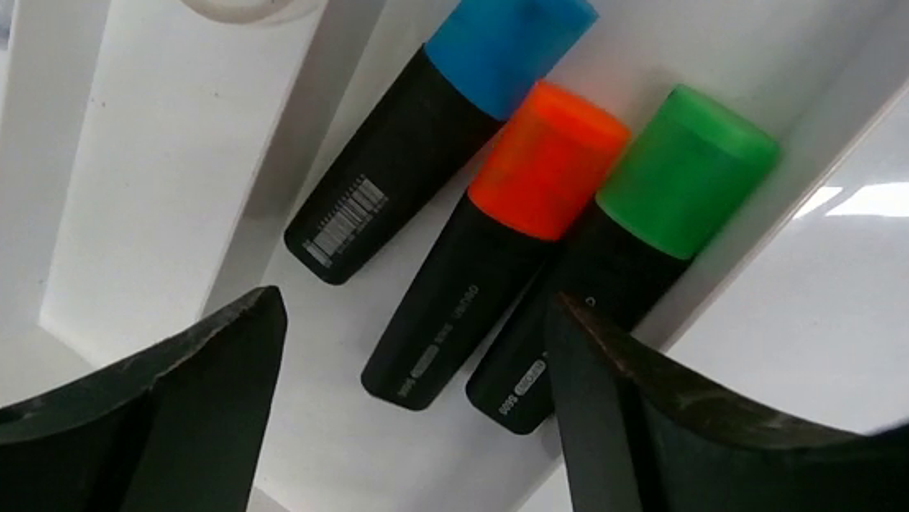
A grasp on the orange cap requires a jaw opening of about 2.6 centimetres.
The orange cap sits 14.8 centimetres from the camera.
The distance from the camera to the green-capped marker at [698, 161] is 13.7 centimetres.
